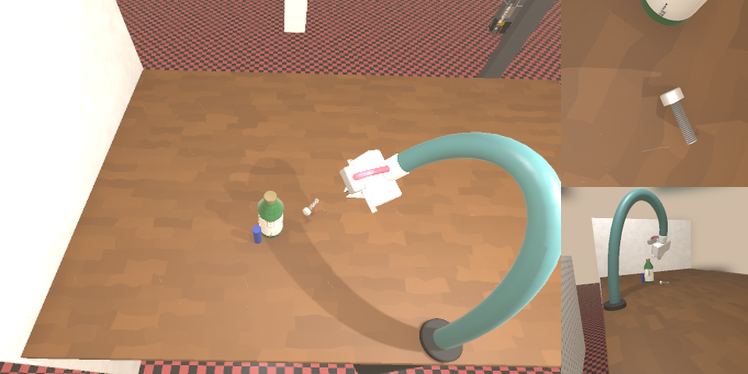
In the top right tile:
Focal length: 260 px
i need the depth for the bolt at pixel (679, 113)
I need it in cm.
approximately 26.0cm
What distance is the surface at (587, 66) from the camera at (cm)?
approximately 25.8cm
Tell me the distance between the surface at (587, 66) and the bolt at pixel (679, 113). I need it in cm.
approximately 10.1cm
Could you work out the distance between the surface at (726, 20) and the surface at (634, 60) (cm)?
approximately 12.4cm
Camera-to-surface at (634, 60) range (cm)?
approximately 27.1cm
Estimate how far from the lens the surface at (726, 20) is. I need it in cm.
approximately 30.7cm
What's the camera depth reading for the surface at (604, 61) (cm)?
approximately 26.3cm
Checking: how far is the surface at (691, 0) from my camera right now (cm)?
approximately 22.8cm
